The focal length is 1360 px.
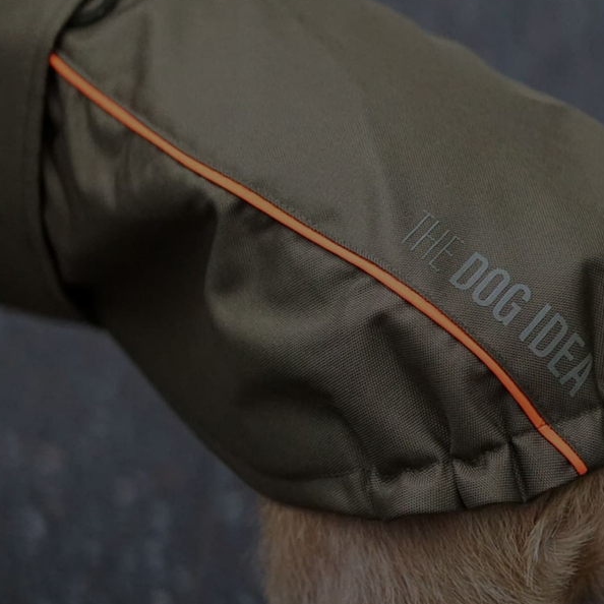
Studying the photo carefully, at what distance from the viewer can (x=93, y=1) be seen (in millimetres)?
1328

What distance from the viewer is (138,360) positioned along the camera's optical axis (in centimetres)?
144

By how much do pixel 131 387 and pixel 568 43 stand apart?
4.06 ft

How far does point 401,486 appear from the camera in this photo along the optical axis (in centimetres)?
118

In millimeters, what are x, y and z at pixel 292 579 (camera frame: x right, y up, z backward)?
(-9, -260, -1296)

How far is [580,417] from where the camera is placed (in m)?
1.17

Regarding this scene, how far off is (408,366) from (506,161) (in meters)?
0.21

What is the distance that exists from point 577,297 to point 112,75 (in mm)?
492

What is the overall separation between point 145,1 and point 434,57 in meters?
0.29

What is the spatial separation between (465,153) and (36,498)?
1.45 meters

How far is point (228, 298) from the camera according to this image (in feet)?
4.02

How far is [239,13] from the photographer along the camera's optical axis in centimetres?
131

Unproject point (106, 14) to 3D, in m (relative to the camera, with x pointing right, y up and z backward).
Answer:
(-0.19, 0.29, -1.34)

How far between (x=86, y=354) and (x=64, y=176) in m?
1.29

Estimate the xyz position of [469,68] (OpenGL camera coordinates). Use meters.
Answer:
(0.17, 0.23, -1.34)

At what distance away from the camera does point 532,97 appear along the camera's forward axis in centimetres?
132

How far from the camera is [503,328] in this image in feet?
3.75

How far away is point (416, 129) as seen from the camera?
1.22m
